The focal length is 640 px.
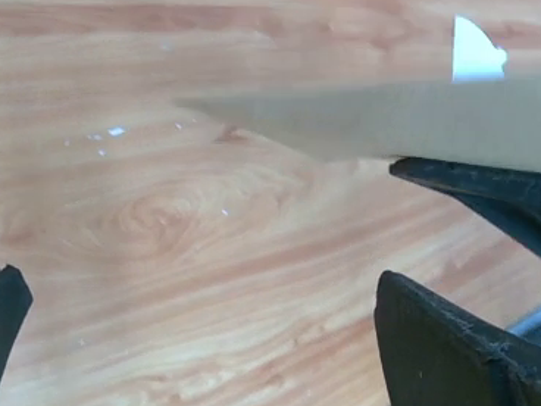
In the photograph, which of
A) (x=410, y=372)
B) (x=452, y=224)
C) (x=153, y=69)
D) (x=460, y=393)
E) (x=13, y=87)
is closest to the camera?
(x=460, y=393)

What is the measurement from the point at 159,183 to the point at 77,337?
8.6 cm

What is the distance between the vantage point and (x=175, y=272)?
32.3cm

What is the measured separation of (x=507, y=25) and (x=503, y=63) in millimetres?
39

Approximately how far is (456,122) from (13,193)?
17.9 centimetres

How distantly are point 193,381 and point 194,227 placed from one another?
0.080 m

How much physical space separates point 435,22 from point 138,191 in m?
0.312

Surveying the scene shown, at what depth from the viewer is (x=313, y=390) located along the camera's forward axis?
396mm

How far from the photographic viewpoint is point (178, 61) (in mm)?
328

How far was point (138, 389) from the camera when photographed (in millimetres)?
305

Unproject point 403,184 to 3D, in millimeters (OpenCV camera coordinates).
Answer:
(94, -13, 473)

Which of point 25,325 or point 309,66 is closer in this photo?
point 25,325

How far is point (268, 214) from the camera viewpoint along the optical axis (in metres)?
0.372

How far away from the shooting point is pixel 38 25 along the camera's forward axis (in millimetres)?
272

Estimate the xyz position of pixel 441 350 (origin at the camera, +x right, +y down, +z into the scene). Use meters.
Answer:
(0.029, 0.025, 0.113)

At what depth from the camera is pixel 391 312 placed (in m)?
0.140

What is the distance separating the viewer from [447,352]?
11.0 centimetres

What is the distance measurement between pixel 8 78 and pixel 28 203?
0.054 meters

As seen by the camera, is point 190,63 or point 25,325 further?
point 190,63

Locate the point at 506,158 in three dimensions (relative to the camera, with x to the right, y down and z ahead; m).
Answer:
(0.069, -0.013, 0.198)

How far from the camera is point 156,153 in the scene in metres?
0.316

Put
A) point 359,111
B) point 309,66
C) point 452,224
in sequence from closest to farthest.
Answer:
point 359,111 → point 309,66 → point 452,224

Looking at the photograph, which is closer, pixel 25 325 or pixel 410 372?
pixel 410 372
